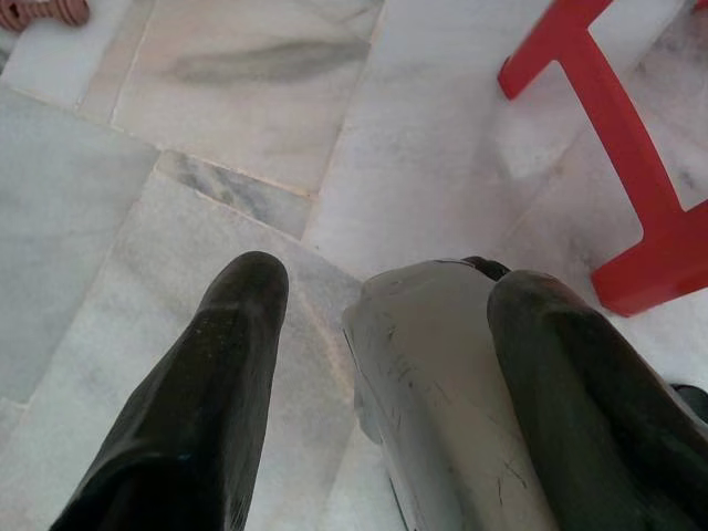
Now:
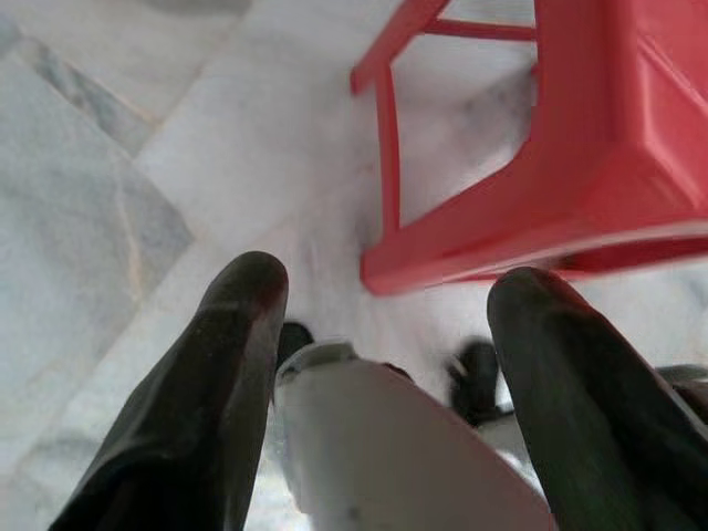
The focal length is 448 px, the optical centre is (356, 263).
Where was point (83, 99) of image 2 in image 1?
[231, 193]
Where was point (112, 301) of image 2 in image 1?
[324, 411]
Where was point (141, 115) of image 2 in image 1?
[294, 192]
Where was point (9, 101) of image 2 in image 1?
[161, 220]
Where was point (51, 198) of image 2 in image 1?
hidden
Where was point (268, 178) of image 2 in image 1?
[451, 217]
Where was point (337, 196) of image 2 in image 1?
[536, 213]
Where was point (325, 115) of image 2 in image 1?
[488, 130]
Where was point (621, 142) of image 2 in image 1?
out of view
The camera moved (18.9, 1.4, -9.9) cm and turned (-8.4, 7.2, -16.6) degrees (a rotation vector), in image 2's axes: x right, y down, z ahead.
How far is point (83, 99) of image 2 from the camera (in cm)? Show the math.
Match in image 1: (231, 193)
Lens distortion: small
Corrected for the turn = (231, 193) rotated by (8.4, -7.2, 16.6) degrees = (200, 75)
Shift in x = 200 - 83 = 117 px
Pixels from centre = 200 - 356 = -156 px
Depth = (focal length * move right - pixels from centre * move ahead) / shift = (448 * 18.9 - (-156) * (-9.9)) / 117 = (8467.2 - 1544.4) / 117 = 6922.8 / 117 = 59.2 cm
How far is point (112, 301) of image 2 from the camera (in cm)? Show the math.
Match in image 1: (324, 411)
Lens distortion: small
Corrected for the turn = (324, 411) rotated by (8.4, -7.2, 16.6) degrees = (238, 321)
Shift in x = 238 - 112 = 126 px
Pixels from centre = 238 - 356 = -118 px
Depth = (focal length * move right - pixels from centre * move ahead) / shift = (448 * 18.9 - (-118) * (-9.9)) / 126 = (8467.2 - 1168.2) / 126 = 7299 / 126 = 57.9 cm
